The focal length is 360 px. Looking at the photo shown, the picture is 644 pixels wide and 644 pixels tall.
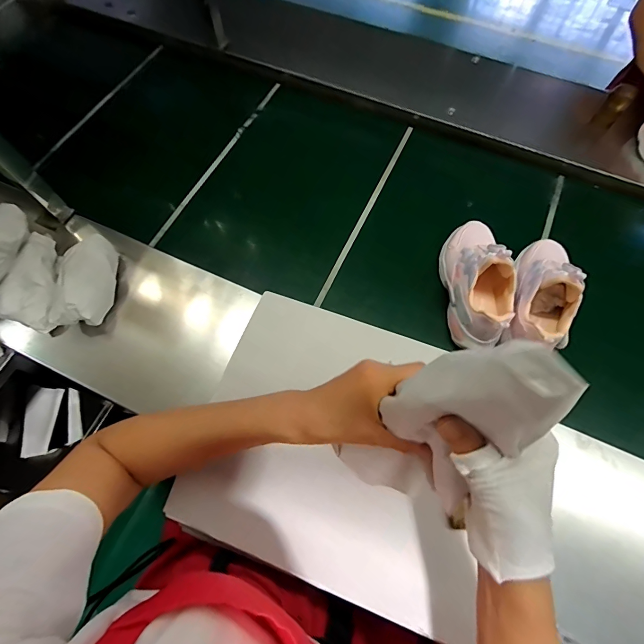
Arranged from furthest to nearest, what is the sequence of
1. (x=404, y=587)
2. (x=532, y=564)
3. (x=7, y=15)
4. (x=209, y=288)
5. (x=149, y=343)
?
(x=209, y=288) > (x=149, y=343) > (x=7, y=15) > (x=404, y=587) > (x=532, y=564)

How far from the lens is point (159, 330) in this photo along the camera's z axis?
117.5 centimetres

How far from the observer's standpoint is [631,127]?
71.6 cm

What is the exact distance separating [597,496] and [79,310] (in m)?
0.75

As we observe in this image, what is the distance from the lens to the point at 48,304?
20.52 inches

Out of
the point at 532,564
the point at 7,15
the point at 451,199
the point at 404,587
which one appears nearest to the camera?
the point at 532,564

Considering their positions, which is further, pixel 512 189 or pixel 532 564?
pixel 512 189

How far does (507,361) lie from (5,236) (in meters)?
0.64

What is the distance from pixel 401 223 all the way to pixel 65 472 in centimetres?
60.5

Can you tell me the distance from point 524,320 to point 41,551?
57.3 centimetres

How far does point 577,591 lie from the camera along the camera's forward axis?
1.484ft

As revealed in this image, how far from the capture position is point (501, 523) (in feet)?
0.76

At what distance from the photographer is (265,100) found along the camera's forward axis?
790mm

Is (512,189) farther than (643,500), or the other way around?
(512,189)

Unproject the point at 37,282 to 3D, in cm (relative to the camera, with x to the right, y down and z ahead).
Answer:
(-40.5, -5.6, 51.8)

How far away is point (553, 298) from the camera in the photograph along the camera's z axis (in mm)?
539

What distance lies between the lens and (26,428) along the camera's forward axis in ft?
2.76

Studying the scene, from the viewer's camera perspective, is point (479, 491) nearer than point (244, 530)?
Yes

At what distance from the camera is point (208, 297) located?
4.291 ft

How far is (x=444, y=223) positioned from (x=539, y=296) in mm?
218

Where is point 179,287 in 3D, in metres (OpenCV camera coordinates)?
(-0.448, -0.108, 1.146)

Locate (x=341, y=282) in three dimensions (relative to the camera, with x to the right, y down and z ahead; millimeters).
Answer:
(34, -69, 623)

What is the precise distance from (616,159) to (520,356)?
0.82m
